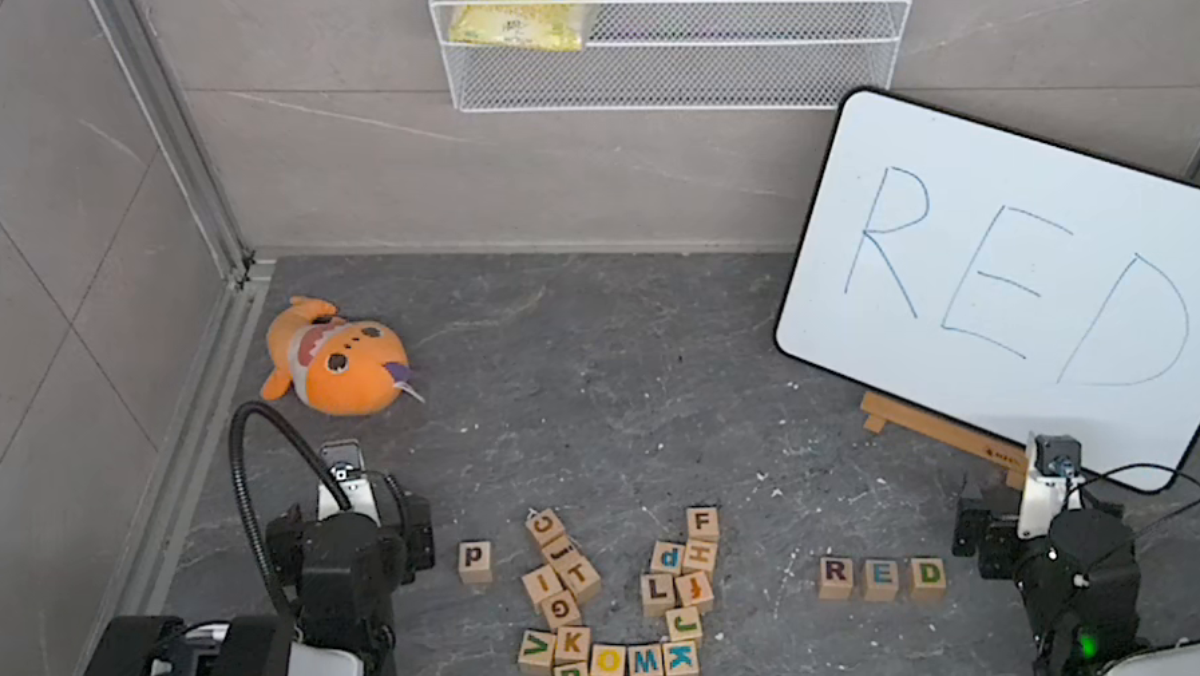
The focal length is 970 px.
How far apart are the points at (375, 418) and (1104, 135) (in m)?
0.898
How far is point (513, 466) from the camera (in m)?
1.039
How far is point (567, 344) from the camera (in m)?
1.147
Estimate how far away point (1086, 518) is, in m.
0.743
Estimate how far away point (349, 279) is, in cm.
121.9
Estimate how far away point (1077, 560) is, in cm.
71.3
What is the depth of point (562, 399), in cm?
109.8
